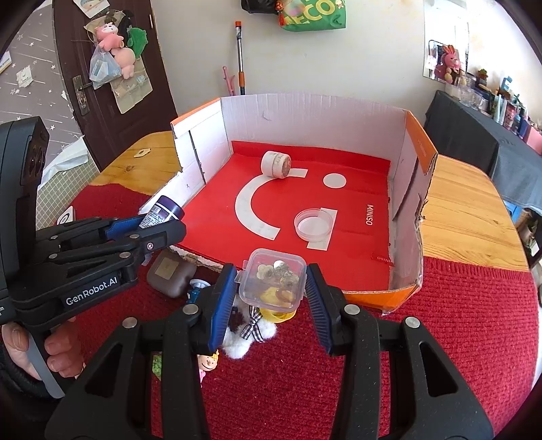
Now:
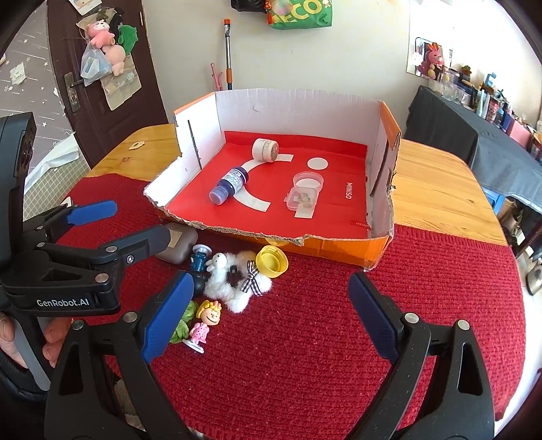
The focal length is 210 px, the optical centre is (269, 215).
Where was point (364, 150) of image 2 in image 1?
[387, 166]
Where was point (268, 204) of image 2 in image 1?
[277, 230]
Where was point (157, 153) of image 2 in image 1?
[162, 162]
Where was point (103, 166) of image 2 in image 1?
[108, 174]
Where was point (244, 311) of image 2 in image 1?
[244, 357]
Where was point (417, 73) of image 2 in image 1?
[433, 77]
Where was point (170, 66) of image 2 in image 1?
[181, 69]
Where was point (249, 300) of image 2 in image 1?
[250, 347]
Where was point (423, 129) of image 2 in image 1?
[440, 136]
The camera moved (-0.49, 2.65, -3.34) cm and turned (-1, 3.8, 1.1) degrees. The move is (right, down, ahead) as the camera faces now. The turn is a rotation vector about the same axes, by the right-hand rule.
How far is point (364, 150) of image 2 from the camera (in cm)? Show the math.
In image 1: (387, 166)
Lens distortion: too large to triangulate
Depth by eye: about 30.1 cm
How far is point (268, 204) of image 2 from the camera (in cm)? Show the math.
In image 1: (277, 230)
Lens distortion: small
Without the rotation = (277, 230) rotated by (1, -3.8, -1.1) degrees = (263, 226)
Shift in y = 226 - 204 = 22 px
Pixels from centre = 226 - 215 = 11 px
Depth = (focal length * move down - pixels from centre * move ahead) / shift = (210 * 2.65 - 11 * (-3.34)) / 22 = (556.5 - (-36.74)) / 22 = 593.24 / 22 = 27.0 cm
